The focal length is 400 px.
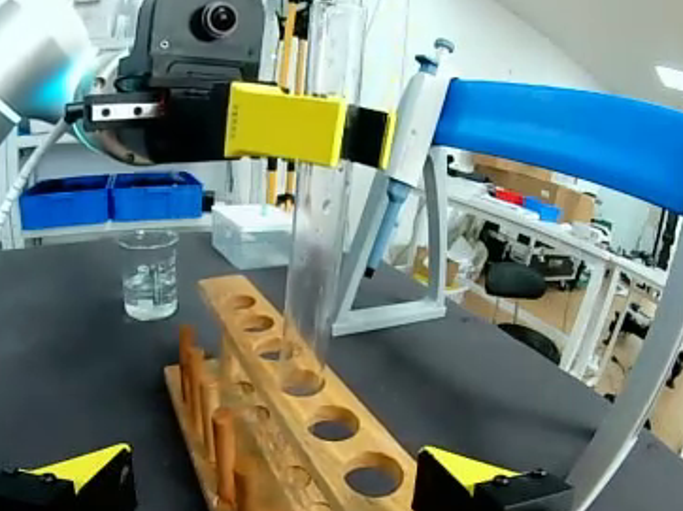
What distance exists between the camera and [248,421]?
0.784 feet

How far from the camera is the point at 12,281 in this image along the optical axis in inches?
15.94

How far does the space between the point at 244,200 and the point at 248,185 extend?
8.4 cm

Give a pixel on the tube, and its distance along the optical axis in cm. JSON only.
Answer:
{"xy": [312, 249], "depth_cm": 15.9}

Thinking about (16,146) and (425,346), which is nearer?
(425,346)

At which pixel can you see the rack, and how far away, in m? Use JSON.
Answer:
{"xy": [299, 496], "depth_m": 0.186}

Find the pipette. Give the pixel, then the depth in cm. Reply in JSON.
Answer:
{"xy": [412, 119], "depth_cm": 32.3}

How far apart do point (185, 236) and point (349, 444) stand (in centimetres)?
60.5

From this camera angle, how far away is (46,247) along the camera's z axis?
1.779 feet

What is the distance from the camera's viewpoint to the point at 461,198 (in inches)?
81.52

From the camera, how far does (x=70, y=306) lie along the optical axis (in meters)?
0.373

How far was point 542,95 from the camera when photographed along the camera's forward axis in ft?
0.841

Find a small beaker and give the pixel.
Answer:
[151,272]

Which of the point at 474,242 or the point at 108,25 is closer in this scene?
the point at 108,25

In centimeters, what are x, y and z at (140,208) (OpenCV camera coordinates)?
(-85.8, -22.8, 156.7)

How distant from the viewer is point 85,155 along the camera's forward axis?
184.0 cm

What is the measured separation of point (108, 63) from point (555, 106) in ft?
1.030

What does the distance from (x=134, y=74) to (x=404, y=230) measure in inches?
120.21

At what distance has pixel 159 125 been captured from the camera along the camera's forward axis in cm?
16.4

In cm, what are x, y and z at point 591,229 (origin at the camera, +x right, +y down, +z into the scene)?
(114.3, -16.0, 155.3)

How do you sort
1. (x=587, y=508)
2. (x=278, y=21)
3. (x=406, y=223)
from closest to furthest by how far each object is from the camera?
(x=587, y=508), (x=278, y=21), (x=406, y=223)
